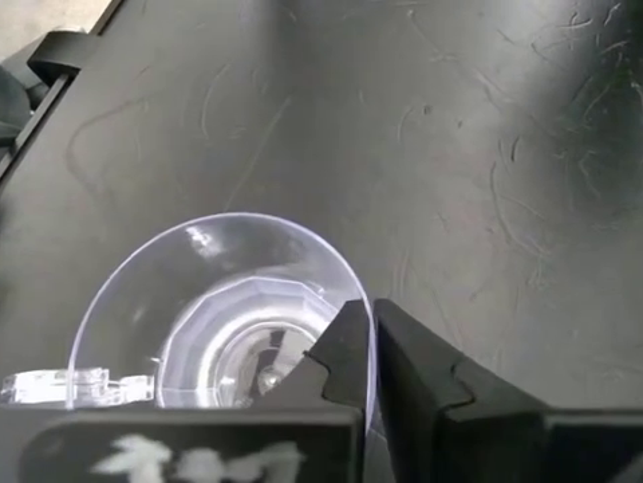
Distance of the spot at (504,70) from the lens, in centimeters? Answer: About 22.4 cm
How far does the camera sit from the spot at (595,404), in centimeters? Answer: About 16.5 cm
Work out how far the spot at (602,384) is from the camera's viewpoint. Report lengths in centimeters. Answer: About 16.7 cm
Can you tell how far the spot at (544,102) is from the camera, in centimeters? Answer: About 21.5 cm
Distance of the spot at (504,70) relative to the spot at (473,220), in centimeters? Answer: About 8.9 cm
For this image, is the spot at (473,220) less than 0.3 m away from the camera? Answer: Yep
